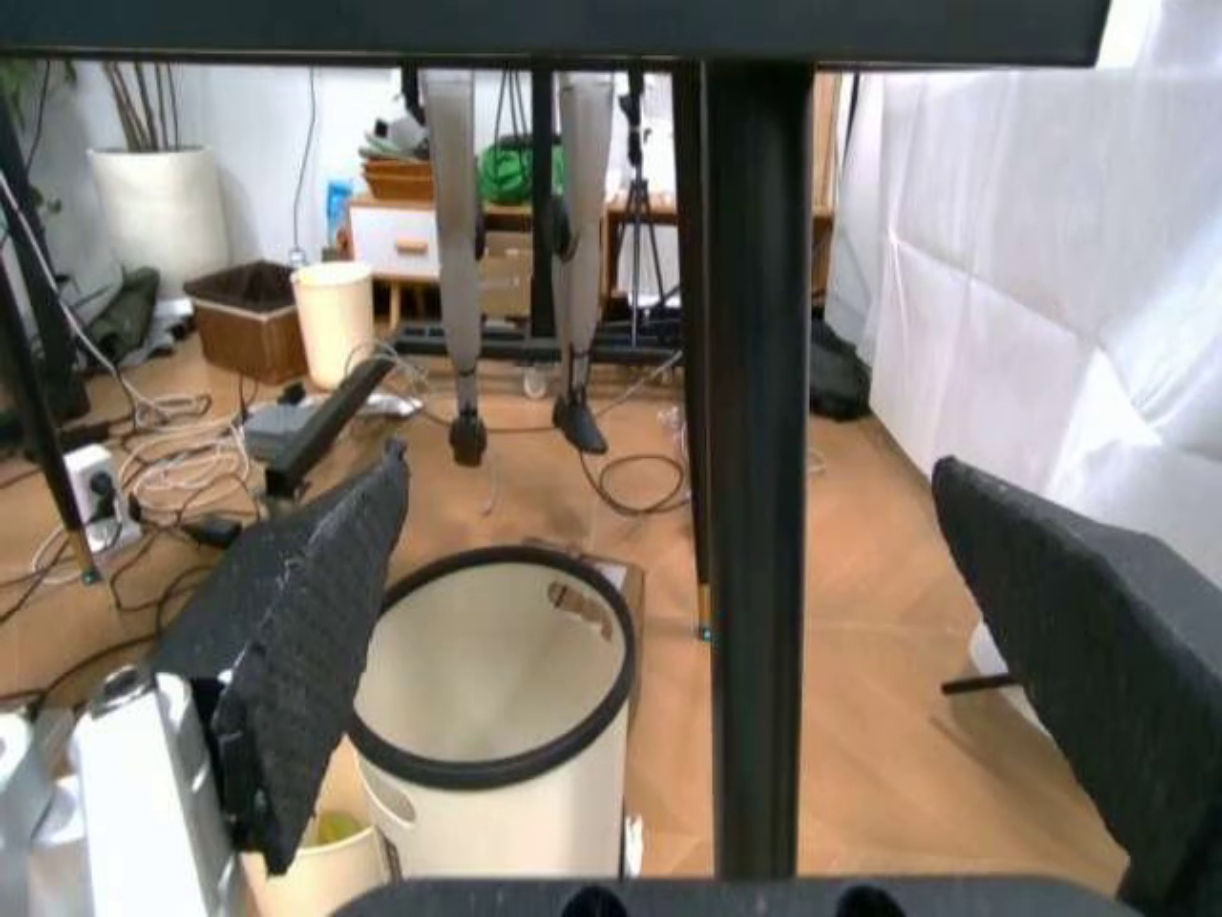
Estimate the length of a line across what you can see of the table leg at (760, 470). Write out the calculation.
Actual size ≈ 4.4 cm
Opposite edges: (708, 470), (804, 471)
Size in pixels = sqrt((804 - 708)^2 + (471 - 470)^2) = 96 px
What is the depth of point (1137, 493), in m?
0.719
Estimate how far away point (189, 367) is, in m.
2.139
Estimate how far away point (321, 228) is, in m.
2.594
